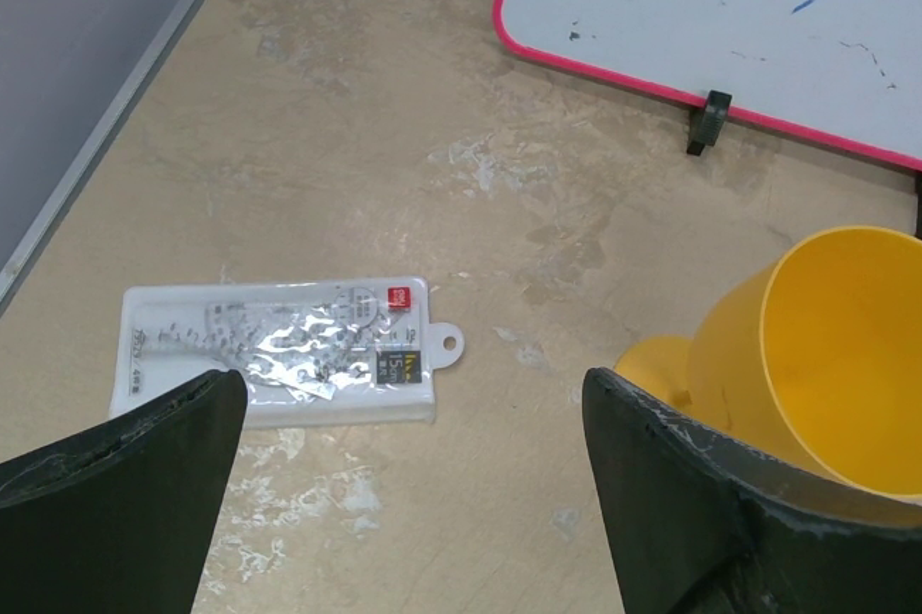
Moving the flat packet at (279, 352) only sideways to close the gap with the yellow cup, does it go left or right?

right

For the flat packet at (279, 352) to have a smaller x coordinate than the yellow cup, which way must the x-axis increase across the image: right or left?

right

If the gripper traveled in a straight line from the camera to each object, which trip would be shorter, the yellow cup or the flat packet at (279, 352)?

the yellow cup

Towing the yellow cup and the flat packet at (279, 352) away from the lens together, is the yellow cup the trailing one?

yes

